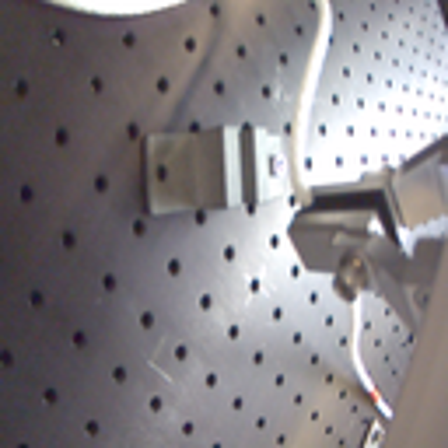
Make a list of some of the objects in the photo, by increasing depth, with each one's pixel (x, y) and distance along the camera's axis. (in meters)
gray metal block: [260, 152], 0.180 m
gray metal block: [180, 169], 0.182 m

